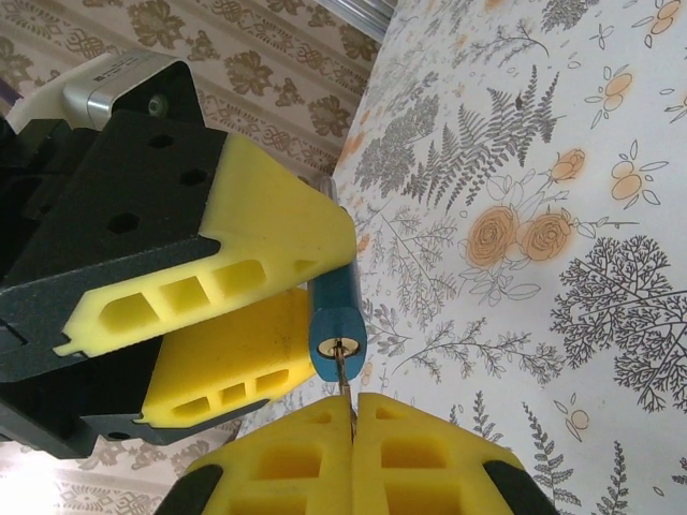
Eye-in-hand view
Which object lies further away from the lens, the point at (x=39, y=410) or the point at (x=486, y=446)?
The point at (x=39, y=410).

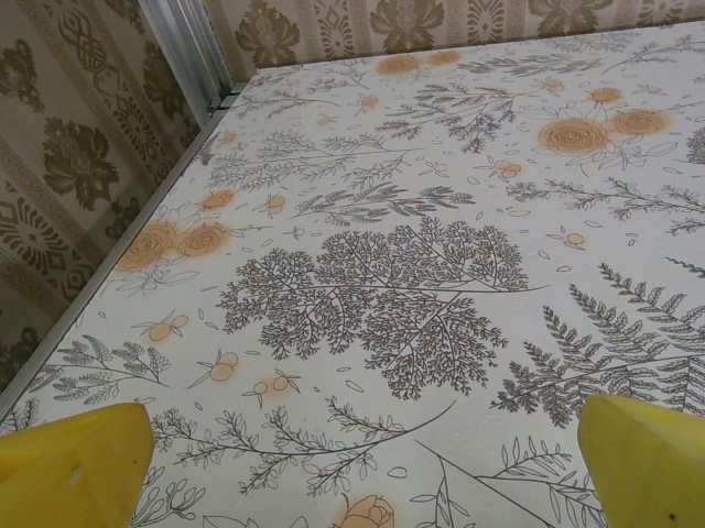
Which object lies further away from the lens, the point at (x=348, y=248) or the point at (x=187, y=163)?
The point at (x=187, y=163).

